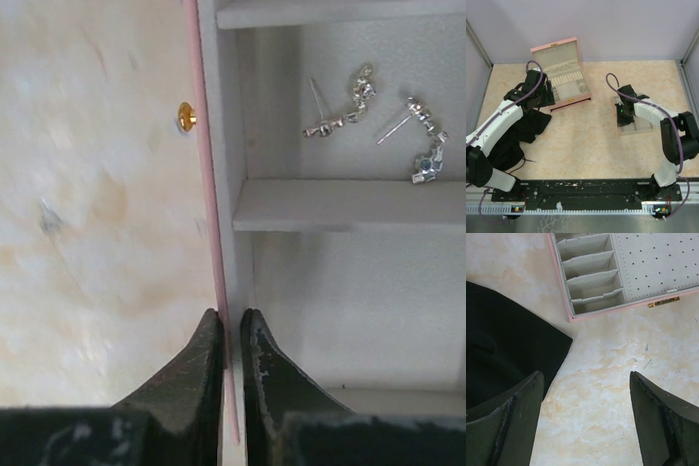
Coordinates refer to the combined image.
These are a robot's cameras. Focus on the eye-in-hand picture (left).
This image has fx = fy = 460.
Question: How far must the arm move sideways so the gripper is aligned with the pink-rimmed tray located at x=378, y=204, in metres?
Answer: Right: 0.040 metres

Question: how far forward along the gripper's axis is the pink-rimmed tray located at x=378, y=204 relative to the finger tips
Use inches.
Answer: 0.5 inches

